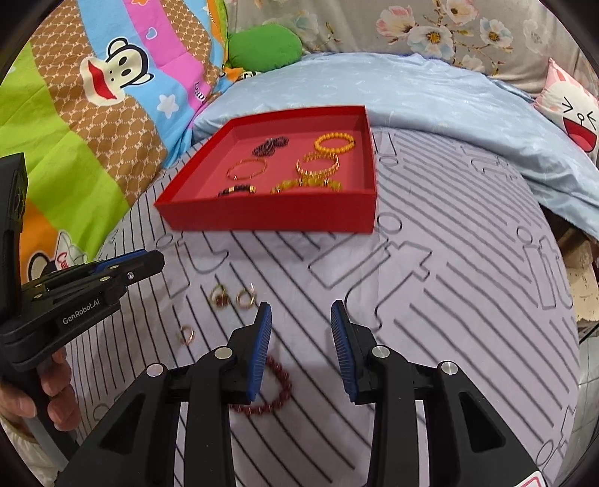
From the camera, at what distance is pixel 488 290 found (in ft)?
0.494

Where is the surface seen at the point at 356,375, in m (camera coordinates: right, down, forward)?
(0.019, 0.042, 0.070)

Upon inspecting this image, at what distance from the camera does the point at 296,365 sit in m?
0.153

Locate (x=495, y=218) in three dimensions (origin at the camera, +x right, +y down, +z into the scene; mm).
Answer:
(223, -39, 193)

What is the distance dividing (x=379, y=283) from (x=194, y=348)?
16.5 centimetres

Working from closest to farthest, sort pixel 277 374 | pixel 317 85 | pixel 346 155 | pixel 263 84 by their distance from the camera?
pixel 277 374 → pixel 346 155 → pixel 317 85 → pixel 263 84

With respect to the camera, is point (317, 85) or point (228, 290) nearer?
point (228, 290)

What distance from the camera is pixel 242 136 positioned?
0.387 m

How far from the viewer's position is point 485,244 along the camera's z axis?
17.7 cm

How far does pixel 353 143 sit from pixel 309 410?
0.327 m

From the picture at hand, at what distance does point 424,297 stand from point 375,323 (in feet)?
0.153

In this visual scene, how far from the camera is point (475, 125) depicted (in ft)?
0.926

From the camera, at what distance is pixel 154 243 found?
0.259m

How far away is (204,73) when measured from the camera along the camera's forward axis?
1.559 feet

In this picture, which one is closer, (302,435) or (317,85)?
(302,435)

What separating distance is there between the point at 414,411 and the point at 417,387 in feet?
0.049

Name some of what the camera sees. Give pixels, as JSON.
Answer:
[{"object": "single ring", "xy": [186, 334]}, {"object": "dark red beaded bracelet", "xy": [279, 386]}]

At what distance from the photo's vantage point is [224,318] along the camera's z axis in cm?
18.4
